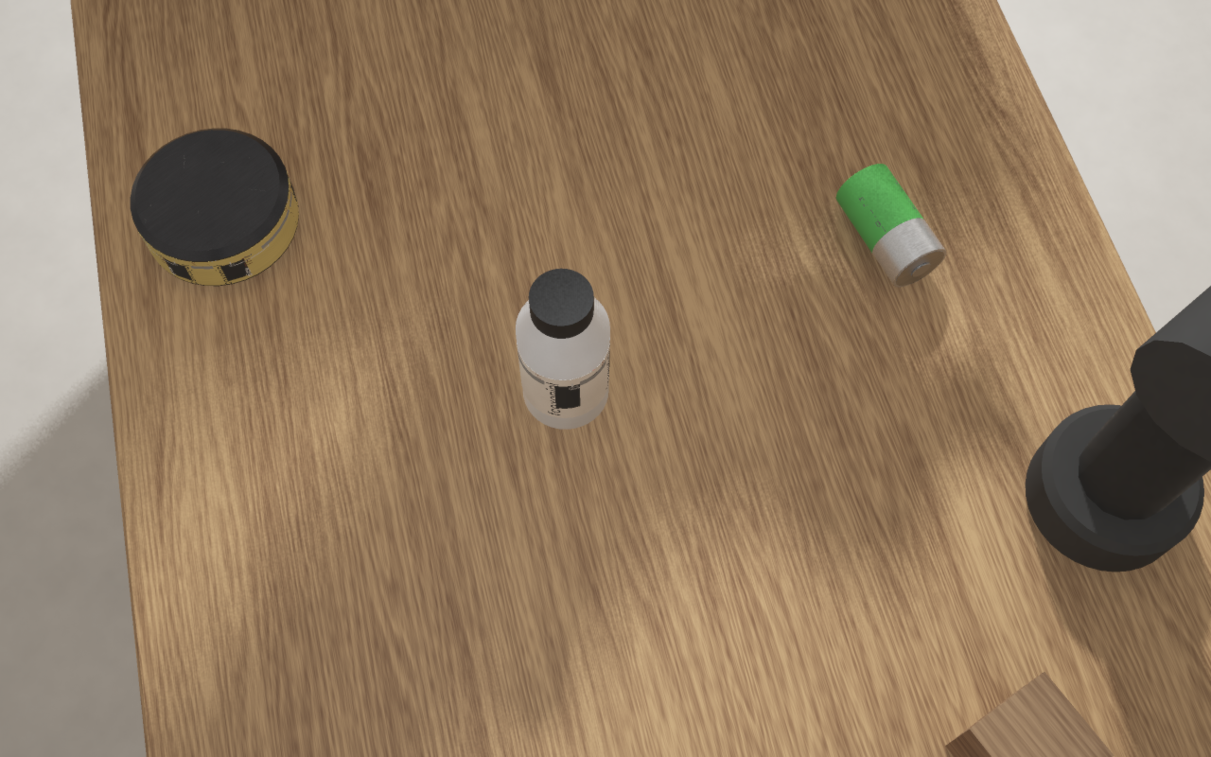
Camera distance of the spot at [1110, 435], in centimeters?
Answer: 60.0 cm.
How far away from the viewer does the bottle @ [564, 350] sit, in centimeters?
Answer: 61.2 cm.
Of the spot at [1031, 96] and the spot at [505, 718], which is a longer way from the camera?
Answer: The spot at [1031, 96].
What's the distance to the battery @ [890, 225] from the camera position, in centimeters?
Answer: 70.2 cm.
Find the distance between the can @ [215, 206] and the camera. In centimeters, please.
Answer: 69.9 cm.
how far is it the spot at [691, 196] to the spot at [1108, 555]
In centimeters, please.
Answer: 29.4 cm.
